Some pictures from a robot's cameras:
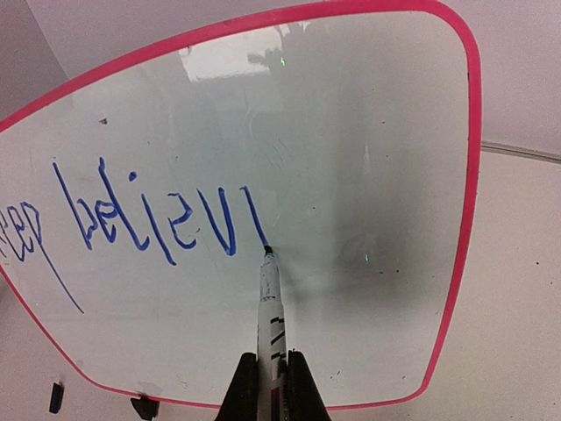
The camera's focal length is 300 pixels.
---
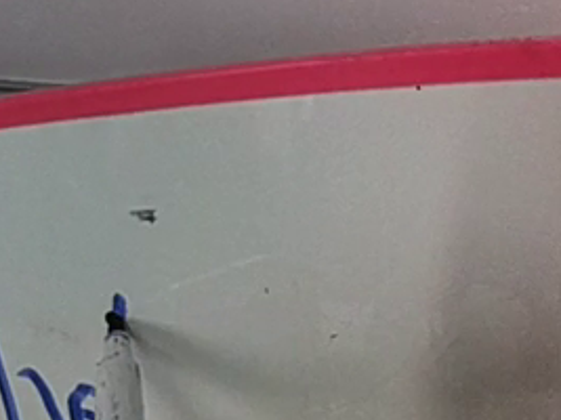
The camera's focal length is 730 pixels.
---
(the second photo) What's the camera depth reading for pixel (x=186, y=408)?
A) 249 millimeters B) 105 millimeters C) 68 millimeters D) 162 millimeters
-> D
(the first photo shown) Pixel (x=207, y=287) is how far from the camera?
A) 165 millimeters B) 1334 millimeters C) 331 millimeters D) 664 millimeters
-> A
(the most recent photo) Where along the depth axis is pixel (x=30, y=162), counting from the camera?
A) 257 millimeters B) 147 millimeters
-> B
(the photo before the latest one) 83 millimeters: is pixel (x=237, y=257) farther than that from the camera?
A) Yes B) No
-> A
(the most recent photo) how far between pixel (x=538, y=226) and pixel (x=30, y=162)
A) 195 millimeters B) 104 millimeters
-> B
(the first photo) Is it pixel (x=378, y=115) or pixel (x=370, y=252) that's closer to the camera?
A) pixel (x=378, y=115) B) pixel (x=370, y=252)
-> A
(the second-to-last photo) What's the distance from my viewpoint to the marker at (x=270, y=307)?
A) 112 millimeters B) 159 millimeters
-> A
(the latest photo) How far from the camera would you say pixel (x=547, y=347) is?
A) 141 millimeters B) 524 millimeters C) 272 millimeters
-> A
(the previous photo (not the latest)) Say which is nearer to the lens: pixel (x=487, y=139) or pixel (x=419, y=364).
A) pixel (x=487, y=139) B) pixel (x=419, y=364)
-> B
